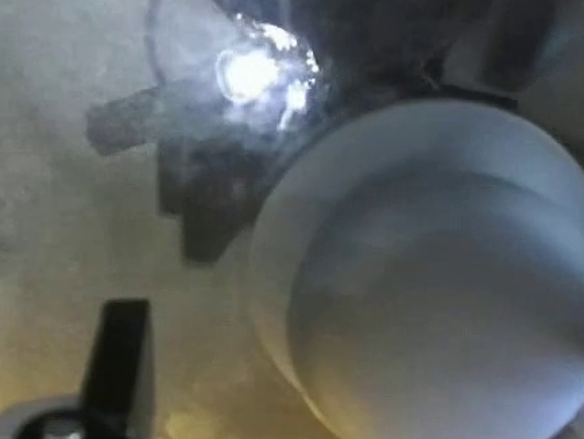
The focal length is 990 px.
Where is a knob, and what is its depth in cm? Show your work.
Position in the image: (437, 296)
Edges: (323, 136), (559, 428)
Span in the image = √((559 - 323)² + (428 - 136)²) = 375 px
Actual span ≈ 5.9 cm
Depth = focal length · actual span / span in the image = 990 · 5.9 / 375 = 15.6 cm
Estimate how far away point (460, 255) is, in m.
0.14
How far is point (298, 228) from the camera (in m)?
0.16
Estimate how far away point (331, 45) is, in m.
0.20
